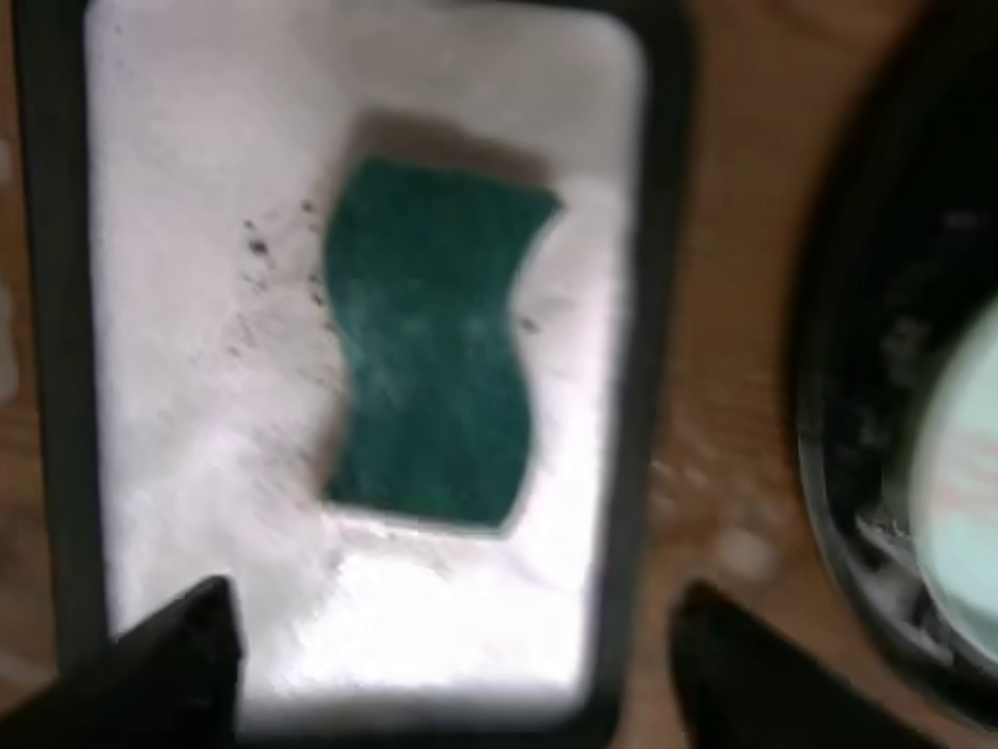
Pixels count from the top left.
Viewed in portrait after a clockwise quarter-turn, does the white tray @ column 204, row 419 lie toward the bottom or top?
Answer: top
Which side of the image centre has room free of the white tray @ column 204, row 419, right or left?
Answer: right
